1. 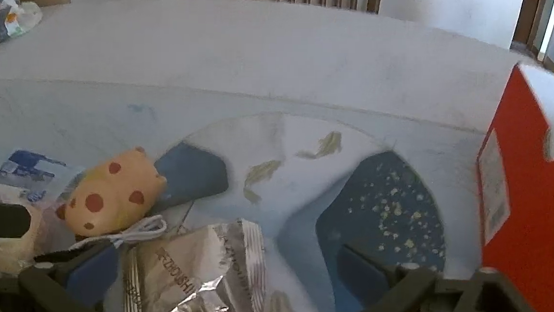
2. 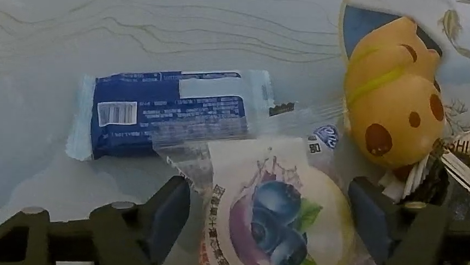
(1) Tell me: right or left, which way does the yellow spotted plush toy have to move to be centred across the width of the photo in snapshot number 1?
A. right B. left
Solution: A
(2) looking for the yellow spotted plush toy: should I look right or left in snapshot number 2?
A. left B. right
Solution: B
